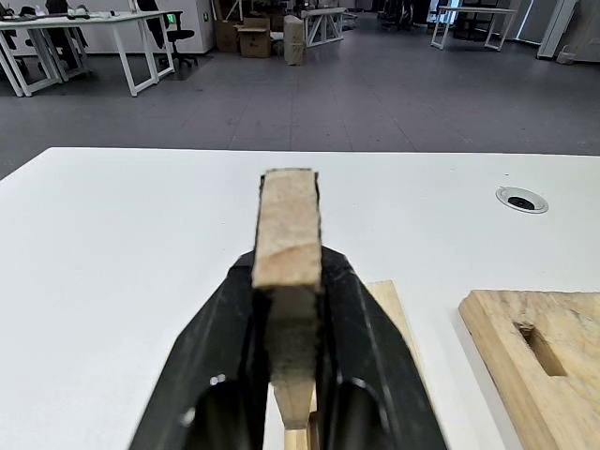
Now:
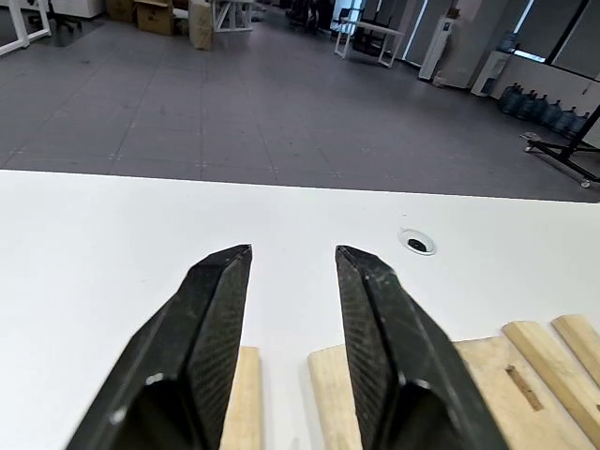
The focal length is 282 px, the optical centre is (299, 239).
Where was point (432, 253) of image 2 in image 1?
[542, 211]
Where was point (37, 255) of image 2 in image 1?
[144, 202]
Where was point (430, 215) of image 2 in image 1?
[544, 174]
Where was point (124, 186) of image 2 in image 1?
[214, 155]
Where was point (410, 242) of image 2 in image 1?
[511, 200]
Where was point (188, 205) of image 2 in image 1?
[265, 169]
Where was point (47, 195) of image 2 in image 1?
[156, 163]
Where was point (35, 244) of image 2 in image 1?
[144, 195]
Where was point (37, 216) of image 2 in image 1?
[147, 176]
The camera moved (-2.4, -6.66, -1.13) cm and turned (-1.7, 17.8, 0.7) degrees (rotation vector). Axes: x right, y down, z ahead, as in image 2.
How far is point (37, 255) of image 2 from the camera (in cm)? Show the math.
In image 1: (144, 202)
Lens distortion: small
Corrected for the turn = (144, 202) rotated by (1.7, -17.8, -0.7) degrees = (-1, 185)
Parallax in y = 185 - 255 = -70 px
Pixels from centre = 185 - 239 = -54 px
Depth = (focal length * move down - pixels from centre * move ahead) / parallax = (282 * (-6.66) - (-54) * (-1.13)) / (-70) = (-1878.12 - 61.02) / (-70) = -1939.14 / (-70) = 27.7 cm
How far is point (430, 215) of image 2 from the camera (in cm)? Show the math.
In image 1: (544, 174)
Lens distortion: small
Corrected for the turn = (544, 174) rotated by (1.7, -17.8, -0.7) degrees = (420, 176)
Parallax in y = 176 - 215 = -39 px
Pixels from centre = 176 - 239 = -63 px
Depth = (focal length * move down - pixels from centre * move ahead) / parallax = (282 * (-6.66) - (-63) * (-1.13)) / (-39) = (-1878.12 - 71.19) / (-39) = -1949.31 / (-39) = 50.0 cm
